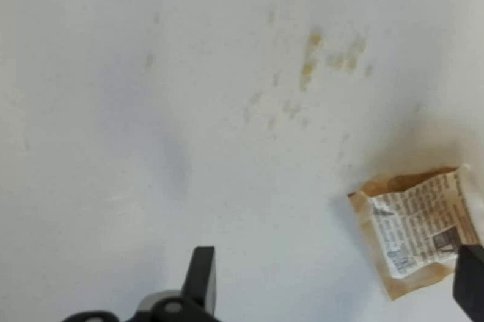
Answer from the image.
Query: depth of the brown sachet
Measure in cm.
Result: 18.0
Query: Could you tell me the width of the brown sachet? Measure in cm.
Result: 5.1
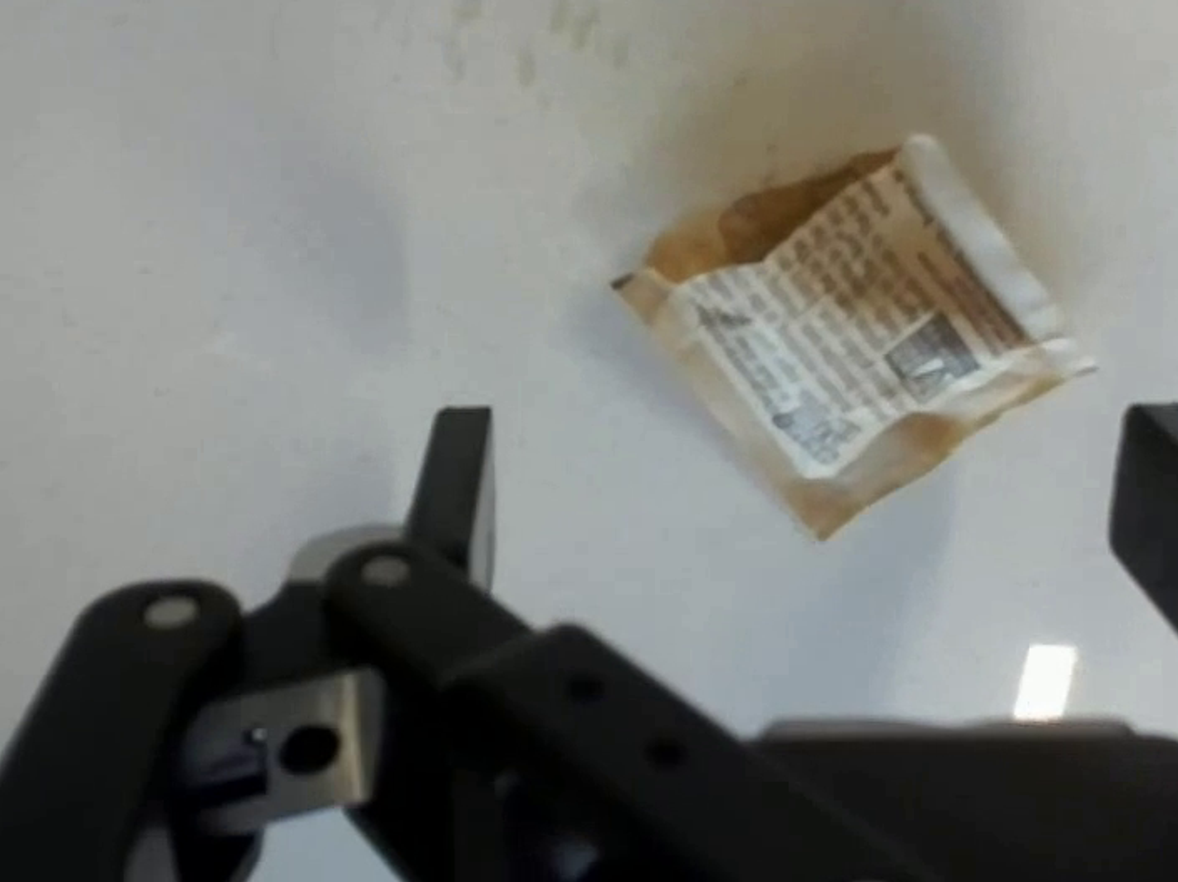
Query: depth of the brown sachet
Measure in cm.
Result: 16.8
